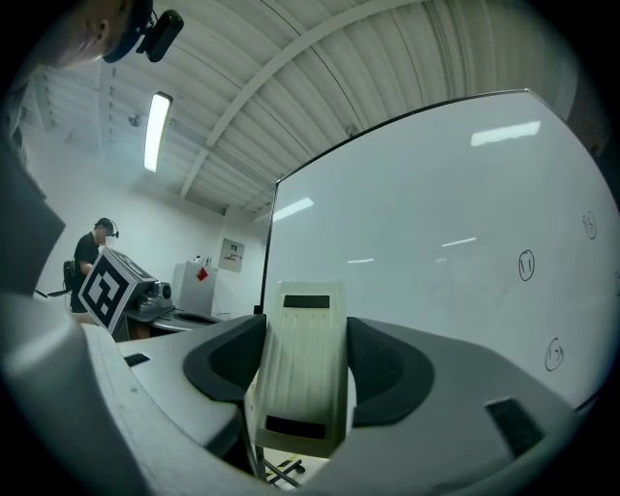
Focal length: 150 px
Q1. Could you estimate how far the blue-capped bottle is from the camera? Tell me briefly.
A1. I can't spot any blue-capped bottle.

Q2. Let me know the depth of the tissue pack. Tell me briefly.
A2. I can't tell, because I don't see any tissue pack.

